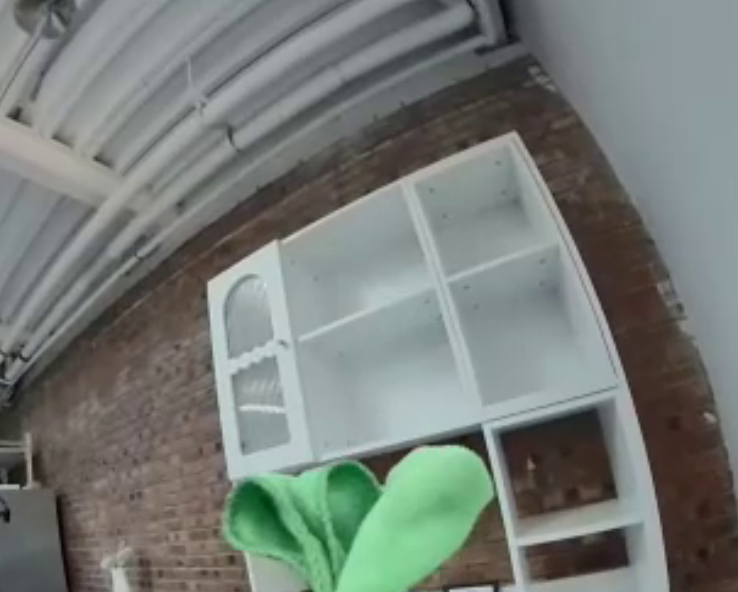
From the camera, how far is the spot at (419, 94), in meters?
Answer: 1.572 m
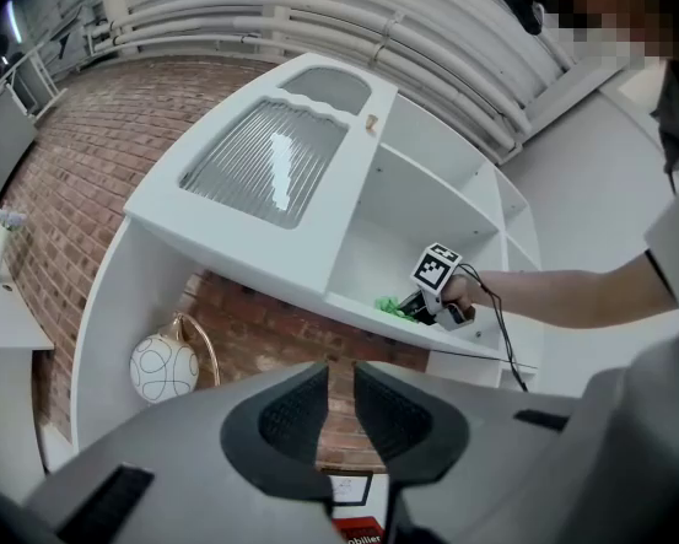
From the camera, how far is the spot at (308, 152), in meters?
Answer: 0.260 m
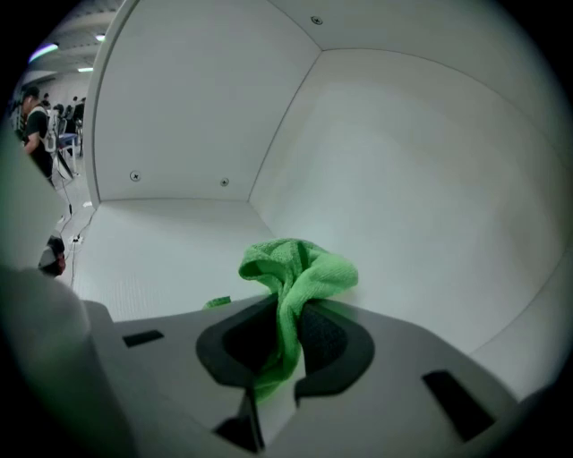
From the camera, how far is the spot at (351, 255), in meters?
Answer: 0.142 m
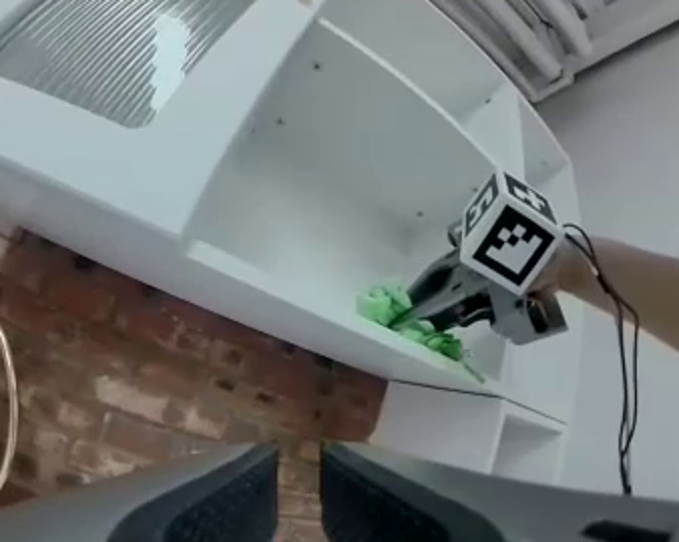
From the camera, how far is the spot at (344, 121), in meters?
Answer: 0.450 m
